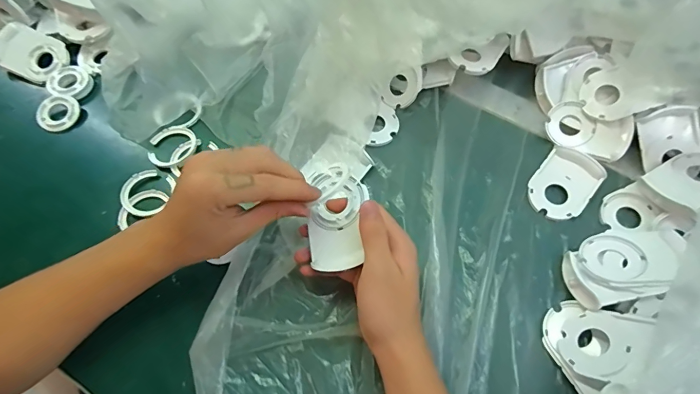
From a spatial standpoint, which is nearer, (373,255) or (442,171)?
(373,255)

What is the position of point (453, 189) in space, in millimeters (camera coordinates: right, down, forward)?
(109, -8, 398)

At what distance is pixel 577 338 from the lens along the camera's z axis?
0.308 metres

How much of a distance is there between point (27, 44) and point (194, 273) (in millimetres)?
367

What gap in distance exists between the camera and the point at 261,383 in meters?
0.318

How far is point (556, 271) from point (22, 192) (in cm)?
52.6

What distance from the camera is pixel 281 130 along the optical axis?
0.388m

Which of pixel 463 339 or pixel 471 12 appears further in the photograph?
pixel 471 12

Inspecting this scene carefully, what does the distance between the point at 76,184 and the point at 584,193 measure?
51.8 centimetres

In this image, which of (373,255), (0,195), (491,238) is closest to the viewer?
(373,255)

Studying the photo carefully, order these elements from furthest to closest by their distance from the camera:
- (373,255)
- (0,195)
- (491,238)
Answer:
(0,195), (491,238), (373,255)

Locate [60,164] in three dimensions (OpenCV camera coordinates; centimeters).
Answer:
(-30.0, -3.4, 42.9)

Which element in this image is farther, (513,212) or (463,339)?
(513,212)

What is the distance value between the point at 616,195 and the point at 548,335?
0.554 feet

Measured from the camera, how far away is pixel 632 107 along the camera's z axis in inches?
15.17

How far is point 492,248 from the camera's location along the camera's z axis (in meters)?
0.362

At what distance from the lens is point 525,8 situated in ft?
1.295

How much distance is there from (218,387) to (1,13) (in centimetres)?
54.8

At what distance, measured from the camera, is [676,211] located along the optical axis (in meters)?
0.347

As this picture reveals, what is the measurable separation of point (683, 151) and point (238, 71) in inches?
19.56

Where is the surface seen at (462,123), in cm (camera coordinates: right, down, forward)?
(12.7, -8.2, 43.2)

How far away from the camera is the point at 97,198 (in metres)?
0.409

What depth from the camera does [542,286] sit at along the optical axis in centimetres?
34.4
